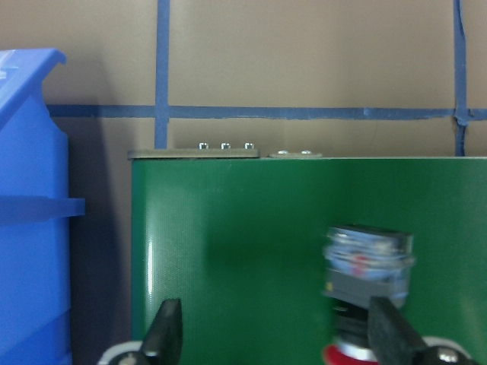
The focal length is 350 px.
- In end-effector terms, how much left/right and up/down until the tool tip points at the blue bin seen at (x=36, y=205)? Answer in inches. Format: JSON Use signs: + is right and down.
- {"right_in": -5.4, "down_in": -1.5}
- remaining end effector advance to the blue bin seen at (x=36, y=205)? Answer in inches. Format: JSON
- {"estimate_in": 2.0}
